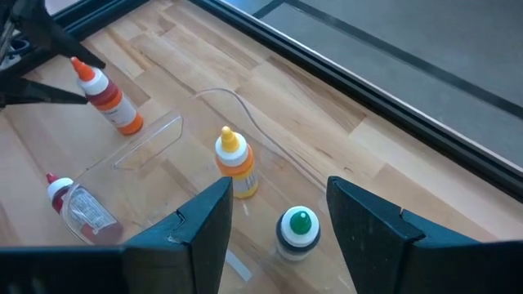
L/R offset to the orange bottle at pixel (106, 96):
left 18 centimeters
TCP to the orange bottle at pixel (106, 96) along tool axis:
20 centimeters
